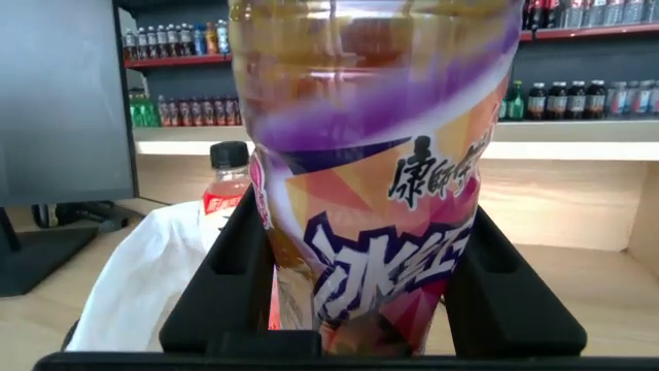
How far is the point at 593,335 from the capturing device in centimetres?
33.7

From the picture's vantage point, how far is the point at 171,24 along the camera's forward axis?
1650mm

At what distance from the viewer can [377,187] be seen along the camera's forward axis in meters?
0.067

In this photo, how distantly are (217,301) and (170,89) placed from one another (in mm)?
1980

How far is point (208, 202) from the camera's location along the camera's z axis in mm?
264

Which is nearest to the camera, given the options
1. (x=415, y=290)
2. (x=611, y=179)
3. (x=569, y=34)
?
(x=415, y=290)

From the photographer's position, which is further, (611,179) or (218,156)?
(611,179)

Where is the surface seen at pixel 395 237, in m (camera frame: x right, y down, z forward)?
(0.014, 0.011, 0.073)

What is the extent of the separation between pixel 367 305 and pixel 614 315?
0.411 meters

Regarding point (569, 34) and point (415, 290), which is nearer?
point (415, 290)

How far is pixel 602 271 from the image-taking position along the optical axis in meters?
0.428

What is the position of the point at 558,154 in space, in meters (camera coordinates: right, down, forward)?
(0.243, -0.033, 0.361)

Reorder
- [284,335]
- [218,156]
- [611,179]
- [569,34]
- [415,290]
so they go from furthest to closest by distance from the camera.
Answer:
[569,34] > [611,179] > [218,156] > [415,290] > [284,335]

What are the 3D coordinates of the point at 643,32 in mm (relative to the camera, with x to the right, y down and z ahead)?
(1293, -632, 1418)

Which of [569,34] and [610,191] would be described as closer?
[610,191]

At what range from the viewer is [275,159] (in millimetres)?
71

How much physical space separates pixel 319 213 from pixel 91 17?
0.555m

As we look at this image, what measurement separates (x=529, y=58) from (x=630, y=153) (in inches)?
58.36

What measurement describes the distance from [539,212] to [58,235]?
2.573ft

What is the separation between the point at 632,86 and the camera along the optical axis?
1.443m

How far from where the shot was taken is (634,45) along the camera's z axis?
145.6 cm

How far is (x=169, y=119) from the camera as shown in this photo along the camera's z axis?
5.602ft
